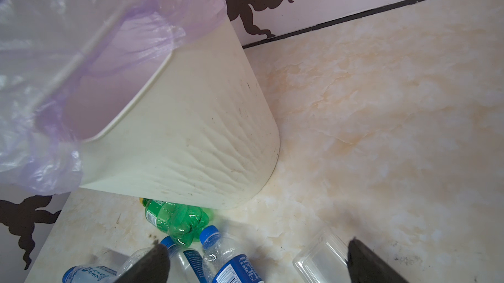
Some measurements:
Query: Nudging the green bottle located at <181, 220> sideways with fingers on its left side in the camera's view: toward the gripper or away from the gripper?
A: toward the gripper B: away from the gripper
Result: A
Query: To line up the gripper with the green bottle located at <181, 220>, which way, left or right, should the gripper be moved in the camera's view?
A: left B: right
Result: A
